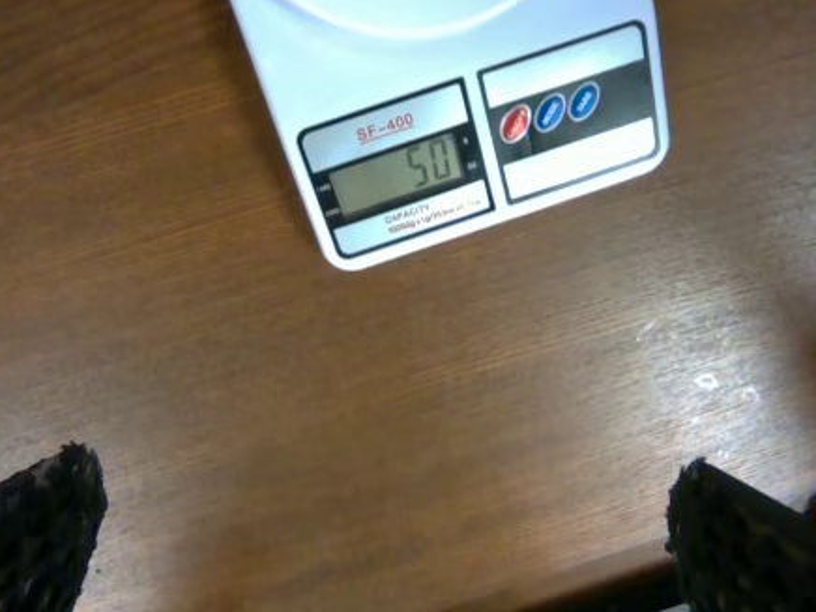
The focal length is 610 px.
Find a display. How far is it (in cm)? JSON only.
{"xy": [420, 165], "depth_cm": 24.4}
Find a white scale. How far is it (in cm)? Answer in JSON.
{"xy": [461, 81], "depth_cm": 23.4}
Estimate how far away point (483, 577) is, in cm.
32.2
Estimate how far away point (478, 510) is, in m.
0.310
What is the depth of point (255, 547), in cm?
30.4
